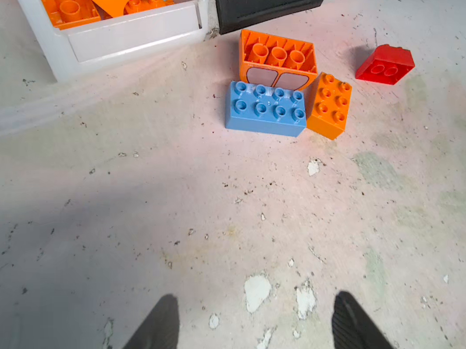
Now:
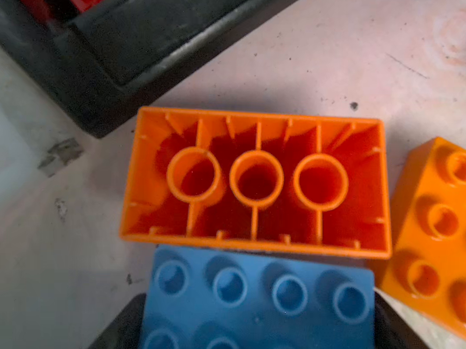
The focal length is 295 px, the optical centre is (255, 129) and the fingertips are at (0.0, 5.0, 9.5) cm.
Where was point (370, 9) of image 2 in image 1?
[310, 31]
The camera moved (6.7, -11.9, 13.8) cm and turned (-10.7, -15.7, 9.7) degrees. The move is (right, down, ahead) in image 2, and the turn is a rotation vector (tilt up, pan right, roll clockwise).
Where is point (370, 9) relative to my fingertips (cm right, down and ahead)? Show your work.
Match in image 1: (310, 31)
Lens distortion: small, but non-square pixels can throw off triangulation
Depth by eye ≈ 12.7 cm
Right of the camera ≈ 5.0 cm
Down from the camera ≈ -4.9 cm
From the fingertips = (right, down, depth) - fingertips = (5.0, -4.9, 12.7) - (0.0, 5.0, 9.5) = (5.0, -9.9, 3.2) cm
Between the fingers? no
